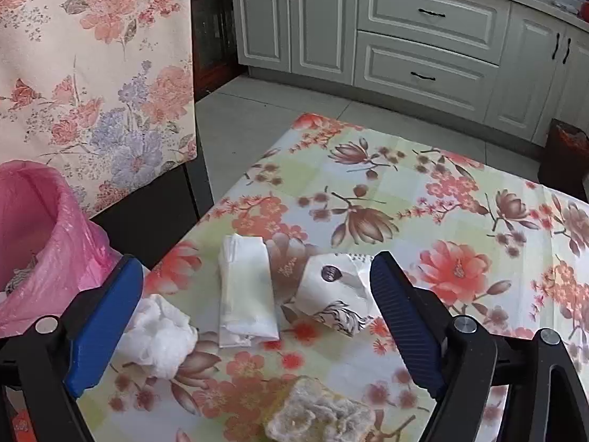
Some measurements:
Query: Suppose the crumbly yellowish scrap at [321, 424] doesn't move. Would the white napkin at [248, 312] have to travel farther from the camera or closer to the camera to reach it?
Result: Closer
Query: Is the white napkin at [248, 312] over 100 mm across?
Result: No
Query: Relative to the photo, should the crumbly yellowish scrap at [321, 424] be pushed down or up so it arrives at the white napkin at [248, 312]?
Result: Up
